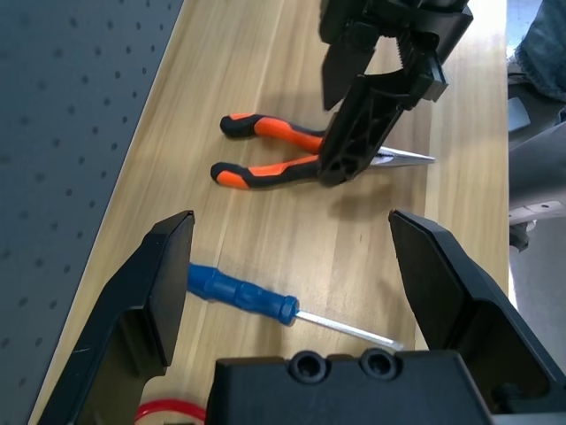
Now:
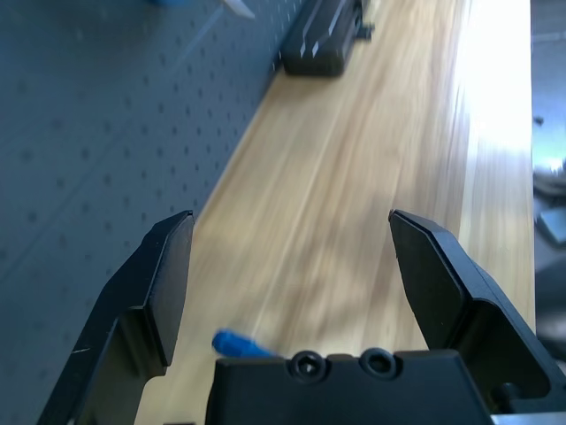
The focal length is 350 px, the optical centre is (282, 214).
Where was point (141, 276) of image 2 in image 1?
on the gripper
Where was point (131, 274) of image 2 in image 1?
on the gripper
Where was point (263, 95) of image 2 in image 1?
out of view
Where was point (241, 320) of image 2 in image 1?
[201, 248]
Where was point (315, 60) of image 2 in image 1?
out of view
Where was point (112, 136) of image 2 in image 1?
out of view
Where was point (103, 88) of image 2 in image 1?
out of view
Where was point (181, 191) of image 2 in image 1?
[102, 104]
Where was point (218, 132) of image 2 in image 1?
[139, 24]
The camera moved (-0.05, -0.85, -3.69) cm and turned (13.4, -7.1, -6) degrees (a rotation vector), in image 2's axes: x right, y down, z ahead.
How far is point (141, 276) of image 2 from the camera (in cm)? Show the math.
Same point in image 1: it moves with the camera, so can't triangulate
Depth ≈ 8.7 cm
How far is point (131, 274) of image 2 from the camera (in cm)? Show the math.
Same point in image 1: it moves with the camera, so can't triangulate
Depth ≈ 8.7 cm
